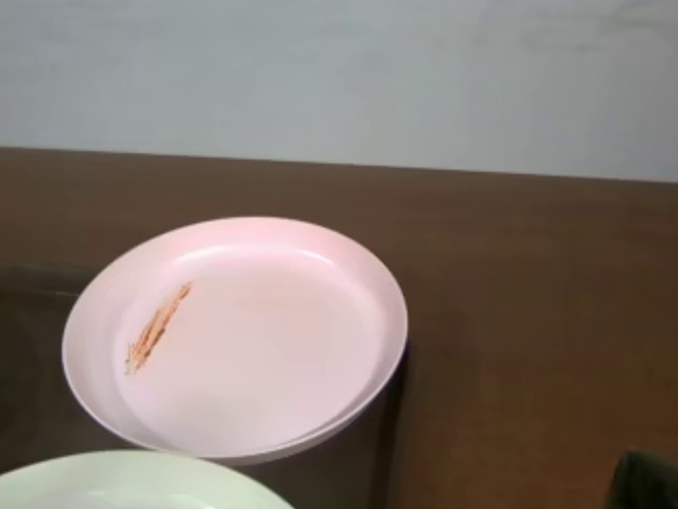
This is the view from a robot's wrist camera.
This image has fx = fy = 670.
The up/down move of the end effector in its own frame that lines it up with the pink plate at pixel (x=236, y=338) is 15.1 cm down.
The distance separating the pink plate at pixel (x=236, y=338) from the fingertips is 30.9 cm.
